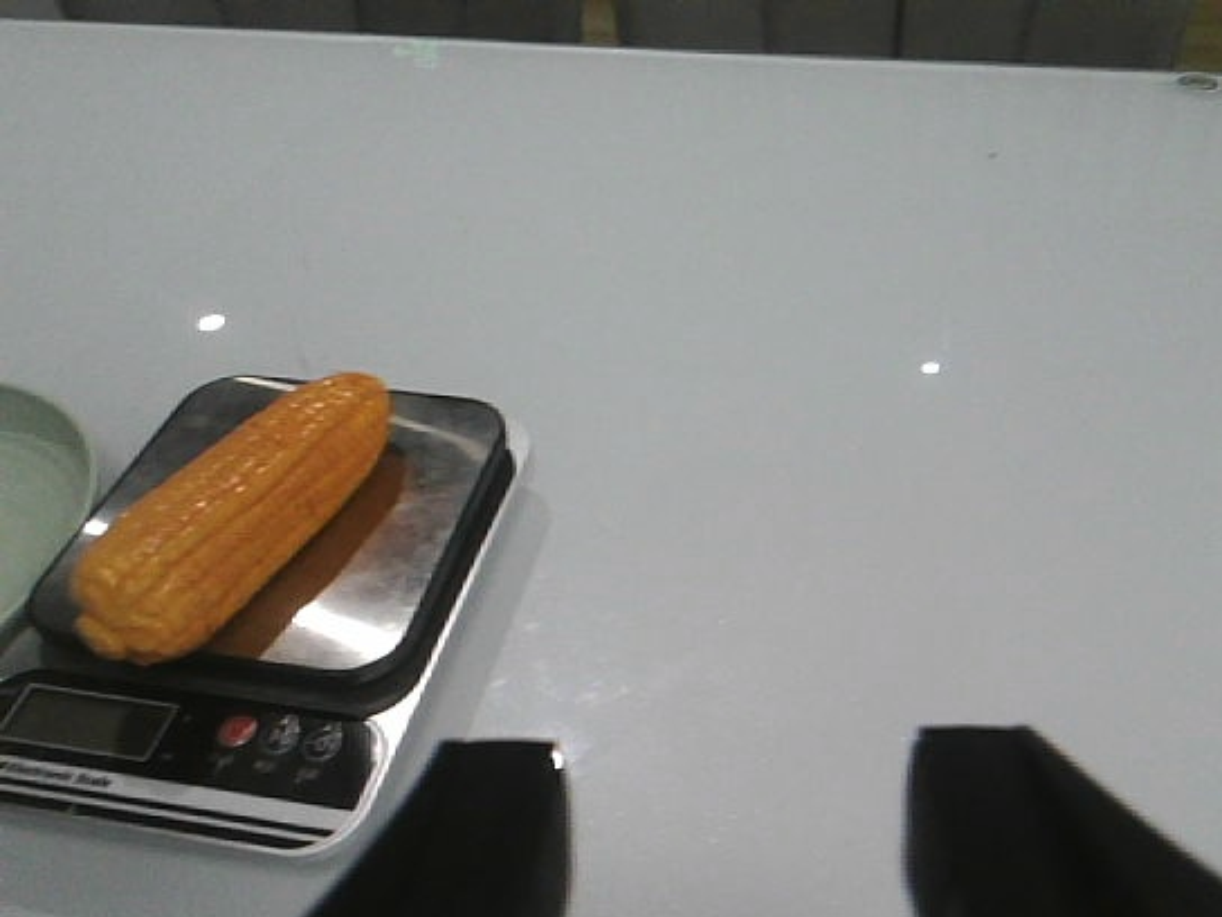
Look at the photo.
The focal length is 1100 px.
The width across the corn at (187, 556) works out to 4.5 centimeters.
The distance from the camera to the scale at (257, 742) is 35.2 centimeters.
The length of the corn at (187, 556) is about 13.1 centimeters.
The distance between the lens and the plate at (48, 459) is 47.3 centimeters.
